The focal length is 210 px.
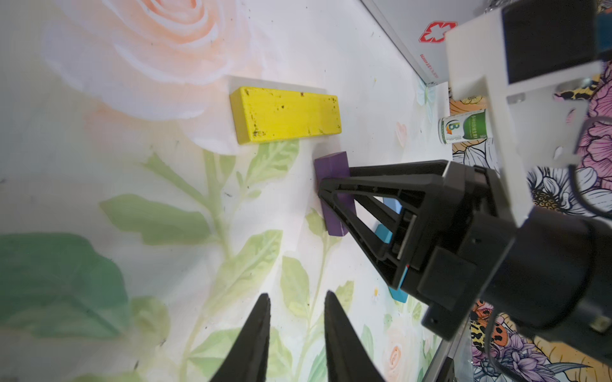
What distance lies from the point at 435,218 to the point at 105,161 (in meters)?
0.161

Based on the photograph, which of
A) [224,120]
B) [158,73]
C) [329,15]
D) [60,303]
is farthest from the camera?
[329,15]

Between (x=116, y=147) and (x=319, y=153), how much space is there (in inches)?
5.13

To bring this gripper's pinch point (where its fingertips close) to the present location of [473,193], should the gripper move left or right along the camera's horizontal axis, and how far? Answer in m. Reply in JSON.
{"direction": "right", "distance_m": 0.098}

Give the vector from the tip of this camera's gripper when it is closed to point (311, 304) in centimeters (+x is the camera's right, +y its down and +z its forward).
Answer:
(0.9, 3.7, 7.2)

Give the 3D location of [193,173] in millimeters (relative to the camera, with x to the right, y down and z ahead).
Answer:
(-56, -6, 113)

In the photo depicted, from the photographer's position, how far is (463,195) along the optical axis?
120mm

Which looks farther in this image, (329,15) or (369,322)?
(369,322)

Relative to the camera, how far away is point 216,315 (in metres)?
0.118

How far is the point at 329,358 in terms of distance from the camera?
8.0 centimetres

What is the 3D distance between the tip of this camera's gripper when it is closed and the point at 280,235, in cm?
5.9

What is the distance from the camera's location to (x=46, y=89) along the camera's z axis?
79mm

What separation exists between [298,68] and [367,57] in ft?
0.388

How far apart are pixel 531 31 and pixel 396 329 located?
0.951ft

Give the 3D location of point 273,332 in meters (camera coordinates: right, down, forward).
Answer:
(-0.018, 0.092, 0.143)

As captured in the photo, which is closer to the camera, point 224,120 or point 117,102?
point 117,102

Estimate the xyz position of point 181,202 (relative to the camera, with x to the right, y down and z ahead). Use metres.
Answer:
(-0.059, 0.008, 0.108)

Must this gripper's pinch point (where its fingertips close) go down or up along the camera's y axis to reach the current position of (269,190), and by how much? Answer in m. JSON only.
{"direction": "up", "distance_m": 0.047}

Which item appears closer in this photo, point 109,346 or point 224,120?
point 109,346

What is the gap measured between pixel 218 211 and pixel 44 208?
0.064 meters

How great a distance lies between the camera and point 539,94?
0.332 ft

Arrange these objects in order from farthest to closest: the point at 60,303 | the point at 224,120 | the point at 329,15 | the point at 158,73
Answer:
1. the point at 329,15
2. the point at 224,120
3. the point at 158,73
4. the point at 60,303

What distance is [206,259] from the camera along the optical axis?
0.115m

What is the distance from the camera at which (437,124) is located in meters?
0.421

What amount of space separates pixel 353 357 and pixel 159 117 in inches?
4.75

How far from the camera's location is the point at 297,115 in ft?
0.476

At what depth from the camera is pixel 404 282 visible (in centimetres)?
13.4
